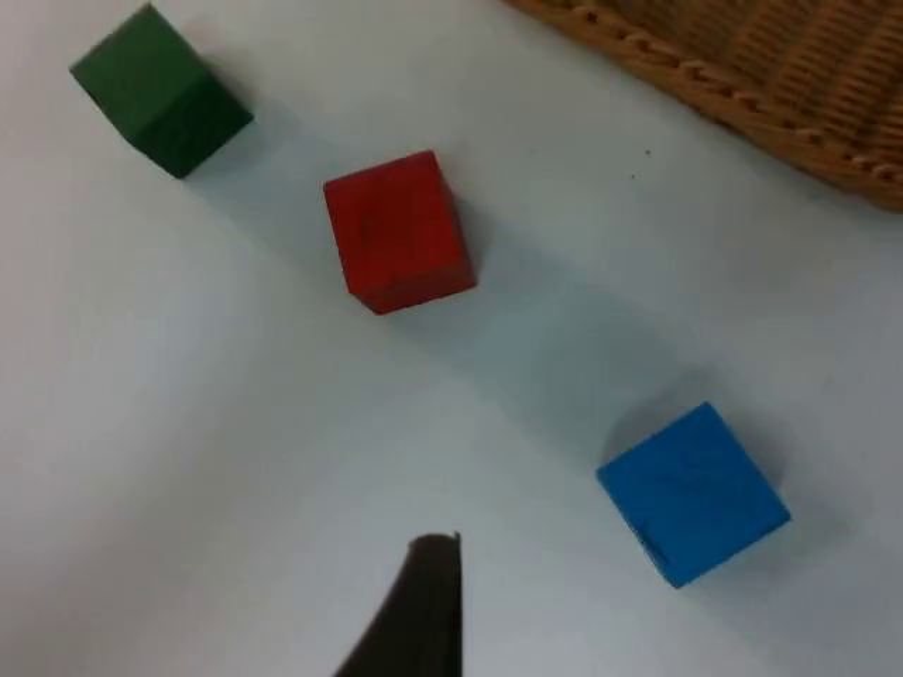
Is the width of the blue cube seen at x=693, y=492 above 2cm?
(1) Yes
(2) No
(1) Yes
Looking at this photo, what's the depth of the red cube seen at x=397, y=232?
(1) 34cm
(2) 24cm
(1) 34cm
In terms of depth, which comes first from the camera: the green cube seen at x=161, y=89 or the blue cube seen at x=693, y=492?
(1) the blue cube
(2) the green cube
(1) the blue cube
